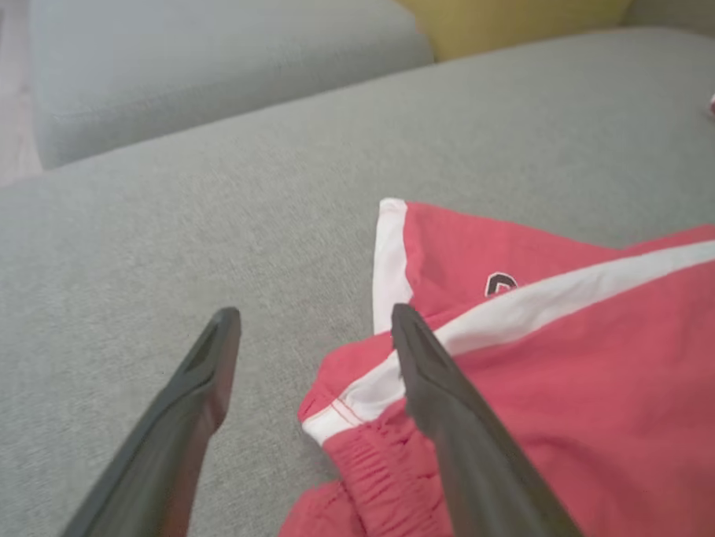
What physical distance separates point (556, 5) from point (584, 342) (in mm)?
590

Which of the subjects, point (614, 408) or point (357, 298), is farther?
point (357, 298)

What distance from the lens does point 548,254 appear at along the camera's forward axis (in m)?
0.228

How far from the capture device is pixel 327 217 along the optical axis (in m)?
0.244

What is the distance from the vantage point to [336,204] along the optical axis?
9.93 inches

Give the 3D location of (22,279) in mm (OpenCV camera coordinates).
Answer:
(-201, 6, 207)

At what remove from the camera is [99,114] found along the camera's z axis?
406 millimetres

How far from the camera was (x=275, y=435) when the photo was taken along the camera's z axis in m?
0.164

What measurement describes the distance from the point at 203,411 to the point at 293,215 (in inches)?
7.20

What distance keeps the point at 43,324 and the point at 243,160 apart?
171 mm

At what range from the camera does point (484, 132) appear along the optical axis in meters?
0.311

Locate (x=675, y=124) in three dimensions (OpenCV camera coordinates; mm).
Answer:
(260, -118, 338)

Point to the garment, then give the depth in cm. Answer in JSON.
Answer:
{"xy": [597, 378], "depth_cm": 14.4}

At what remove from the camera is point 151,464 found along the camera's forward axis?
5.8cm

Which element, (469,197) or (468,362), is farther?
(469,197)

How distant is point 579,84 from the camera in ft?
1.233

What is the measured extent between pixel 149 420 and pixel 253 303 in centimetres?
14.0

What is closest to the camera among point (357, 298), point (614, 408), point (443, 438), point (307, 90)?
point (443, 438)
